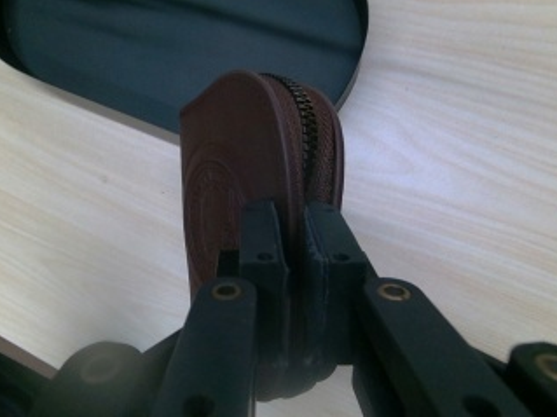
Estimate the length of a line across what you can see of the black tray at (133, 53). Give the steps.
Real size ~ 25.8 cm
Edge pixels: (11, 65), (357, 65)
Size in the image = 357 - 11 = 346 px
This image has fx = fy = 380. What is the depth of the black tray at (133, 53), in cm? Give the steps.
Depth = focal length * real size / size in the image = 380 * 25.8 / 346 = 28.3 cm
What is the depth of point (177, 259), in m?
0.277
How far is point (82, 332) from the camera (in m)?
0.289
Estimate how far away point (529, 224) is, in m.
0.235
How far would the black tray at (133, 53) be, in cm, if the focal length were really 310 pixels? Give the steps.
Depth = focal length * real size / size in the image = 310 * 25.8 / 346 = 23.1 cm
